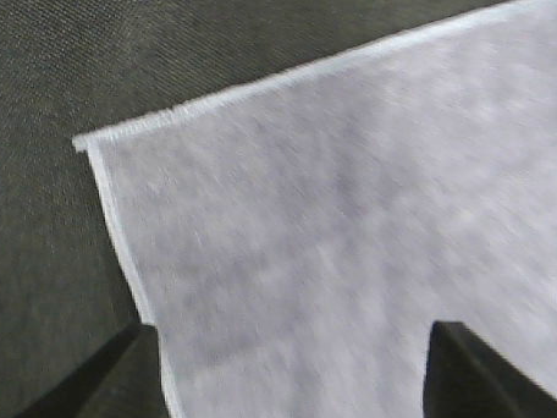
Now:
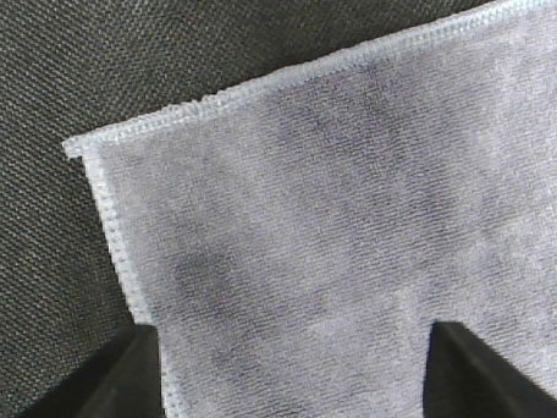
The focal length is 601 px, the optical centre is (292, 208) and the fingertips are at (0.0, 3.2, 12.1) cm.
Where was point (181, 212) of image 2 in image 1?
[159, 191]
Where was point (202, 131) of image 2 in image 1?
[174, 133]
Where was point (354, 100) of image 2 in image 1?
[285, 111]
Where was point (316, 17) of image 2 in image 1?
[256, 53]
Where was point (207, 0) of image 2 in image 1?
[177, 42]
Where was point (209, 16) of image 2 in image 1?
[179, 53]
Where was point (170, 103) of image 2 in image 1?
[150, 111]
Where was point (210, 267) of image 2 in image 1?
[181, 232]
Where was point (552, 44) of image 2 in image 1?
[425, 71]
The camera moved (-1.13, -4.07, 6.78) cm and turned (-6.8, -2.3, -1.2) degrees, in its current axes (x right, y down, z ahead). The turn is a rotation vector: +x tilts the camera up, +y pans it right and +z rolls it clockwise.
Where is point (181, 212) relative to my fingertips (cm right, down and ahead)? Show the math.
Match in image 1: (159, 191)
Lens distortion: small
With the camera's turn undone = (159, 191) rotated by (6.8, 2.3, 1.2) degrees = (184, 117)
Shift in y = 117 - 212 = -95 px
Pixels from centre = 117 - 208 = -91 px
Depth = (focal length × move down - pixels from centre × move ahead) / shift = (601 × (-4.07) - (-91) × 6.78) / (-95) = (-2446.07 - (-616.98)) / (-95) = -1829.09 / (-95) = 19.3 cm
Right of the camera = (x - centre x) × depth / focal length = (181 - 292) × 19.3 / 601 = -3.6 cm
Down from the camera = (y - centre y) × depth / focal length = (212 - 208) × 19.3 / 601 = 0.1 cm
From the fingertips = (right, down, depth) - fingertips = (-3.6, 0.1, 19.3) - (0.0, 3.2, 12.1) = (-3.6, -3.1, 7.2) cm
Would the fingertips close on that exact spot? no
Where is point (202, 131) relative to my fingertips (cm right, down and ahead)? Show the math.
Match in image 1: (174, 133)
Lens distortion: small
With the camera's turn undone = (174, 133) rotated by (6.8, 2.3, 1.2) degrees = (199, 58)
Shift in y = 58 - 131 = -73 px
Pixels from centre = 58 - 208 = -150 px
Depth = (focal length × move down - pixels from centre × move ahead) / shift = (601 × (-4.07) - (-150) × 6.78) / (-73) = (-2446.07 - (-1017)) / (-73) = -1429.07 / (-73) = 19.6 cm
Right of the camera = (x - centre x) × depth / focal length = (202 - 292) × 19.6 / 601 = -2.9 cm
Down from the camera = (y - centre y) × depth / focal length = (131 - 208) × 19.6 / 601 = -2.5 cm
From the fingertips = (right, down, depth) - fingertips = (-2.9, -2.5, 19.6) - (0.0, 3.2, 12.1) = (-2.9, -5.7, 7.5) cm
Would the fingertips close on that exact spot? no
